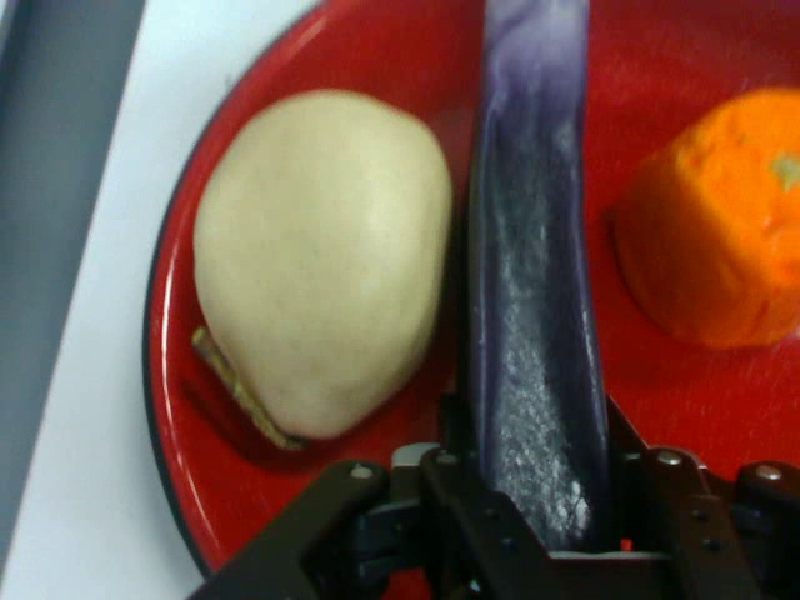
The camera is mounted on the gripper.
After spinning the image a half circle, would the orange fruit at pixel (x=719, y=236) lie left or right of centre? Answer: left
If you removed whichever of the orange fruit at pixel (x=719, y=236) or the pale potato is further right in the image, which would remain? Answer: the pale potato
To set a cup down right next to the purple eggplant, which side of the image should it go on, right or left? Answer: right
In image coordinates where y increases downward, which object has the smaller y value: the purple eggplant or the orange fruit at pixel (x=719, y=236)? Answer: the orange fruit
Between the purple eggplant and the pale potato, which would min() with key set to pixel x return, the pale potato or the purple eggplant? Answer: the pale potato
